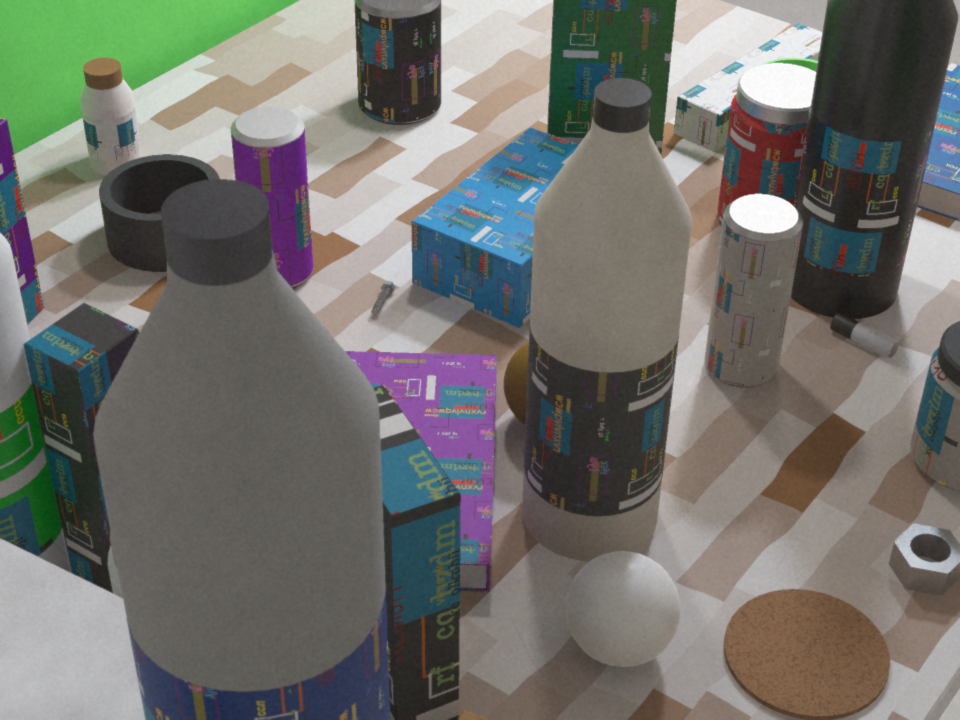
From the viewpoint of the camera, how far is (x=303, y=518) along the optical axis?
478 millimetres

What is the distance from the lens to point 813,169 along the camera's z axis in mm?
1161

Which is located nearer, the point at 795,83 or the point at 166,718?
the point at 166,718

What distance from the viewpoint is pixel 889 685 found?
3.106 feet

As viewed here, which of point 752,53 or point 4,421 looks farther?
point 752,53

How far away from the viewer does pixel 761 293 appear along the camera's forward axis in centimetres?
109.5

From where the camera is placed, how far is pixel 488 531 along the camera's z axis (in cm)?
100.5

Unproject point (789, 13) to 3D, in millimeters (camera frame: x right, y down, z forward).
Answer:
(564, -631, 2955)

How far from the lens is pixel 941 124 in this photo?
4.550 ft

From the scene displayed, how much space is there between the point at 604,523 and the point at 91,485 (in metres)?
0.309

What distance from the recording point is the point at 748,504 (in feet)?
3.482

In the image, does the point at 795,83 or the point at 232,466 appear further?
the point at 795,83

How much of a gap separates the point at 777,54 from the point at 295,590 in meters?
1.067

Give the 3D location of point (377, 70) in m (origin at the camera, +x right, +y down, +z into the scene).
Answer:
(-0.088, -0.248, 1.388)

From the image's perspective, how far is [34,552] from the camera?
958mm

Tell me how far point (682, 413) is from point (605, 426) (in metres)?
0.195

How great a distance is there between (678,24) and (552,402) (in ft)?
2.392
